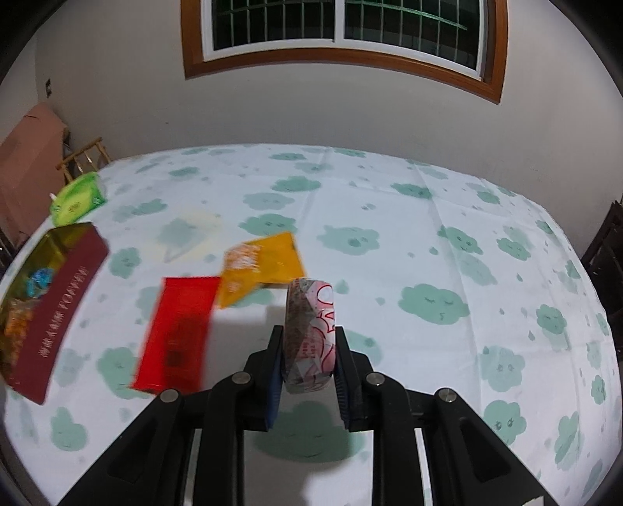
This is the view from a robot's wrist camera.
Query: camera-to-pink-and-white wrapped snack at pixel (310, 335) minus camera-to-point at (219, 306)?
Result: -9.5 centimeters
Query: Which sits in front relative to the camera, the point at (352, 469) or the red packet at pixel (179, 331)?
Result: the point at (352, 469)
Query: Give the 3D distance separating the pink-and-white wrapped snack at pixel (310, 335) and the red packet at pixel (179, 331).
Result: 11.9 centimeters
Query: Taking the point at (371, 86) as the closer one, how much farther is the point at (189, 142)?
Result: 31.7 centimeters
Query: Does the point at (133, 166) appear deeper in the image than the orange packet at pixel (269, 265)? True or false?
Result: true
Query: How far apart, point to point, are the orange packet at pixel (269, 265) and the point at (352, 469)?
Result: 16.7 centimeters
